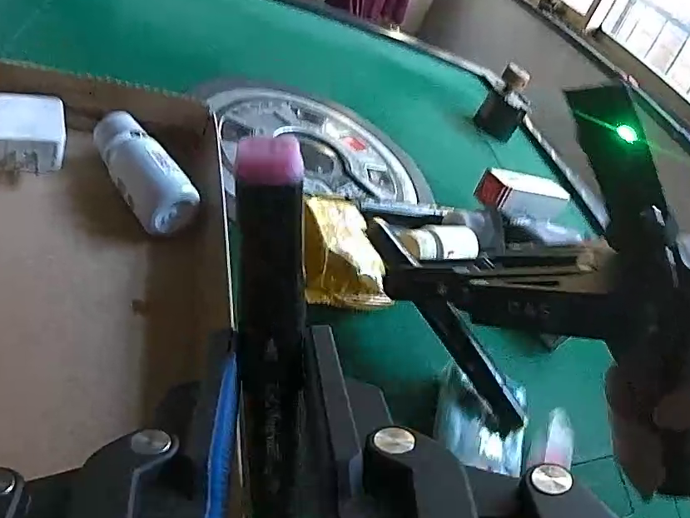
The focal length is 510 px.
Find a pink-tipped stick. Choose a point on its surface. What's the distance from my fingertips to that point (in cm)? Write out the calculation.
Where the fingertips would meet: at (270, 341), depth ~ 13.1 cm
Pink-tipped stick: at (270, 265), depth ~ 10.3 cm
Forward = object depth - fingertip depth = 10.3 - 13.1 = -2.8 cm
Right of the fingertips ~ 0.0 cm
Down from the fingertips ~ -2.3 cm
Distance = sqrt(forward**2 + right**2 + down**2) = sqrt((-2.8)**2 + 0.0**2 + (-2.3)**2) = 3.6 cm
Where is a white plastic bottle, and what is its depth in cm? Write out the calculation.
Pixel: (149, 186)
Edges: (117, 191), (169, 154)
Span in pixels = sqrt((169 - 117)**2 + (191 - 154)**2) = 64 px
Real span ~ 3.5 cm
Depth = focal length * real span / span in pixels = 510 * 3.5 / 64 = 27.9 cm
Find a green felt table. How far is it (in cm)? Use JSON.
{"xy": [107, 15], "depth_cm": 47.5}
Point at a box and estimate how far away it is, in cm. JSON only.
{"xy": [74, 82], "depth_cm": 30.5}
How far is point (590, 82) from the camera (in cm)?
131.9
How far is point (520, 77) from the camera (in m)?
0.584
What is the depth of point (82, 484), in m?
0.066
